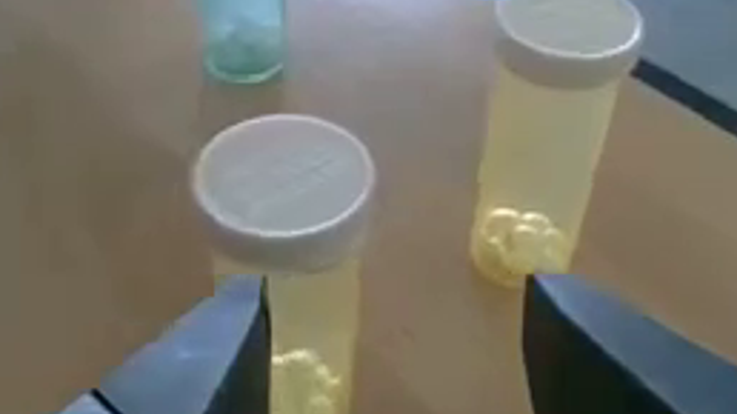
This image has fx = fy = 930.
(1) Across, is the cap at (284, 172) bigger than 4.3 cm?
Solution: No
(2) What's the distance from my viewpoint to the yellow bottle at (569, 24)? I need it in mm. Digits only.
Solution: 165
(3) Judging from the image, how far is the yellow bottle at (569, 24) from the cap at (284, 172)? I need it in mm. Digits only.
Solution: 62
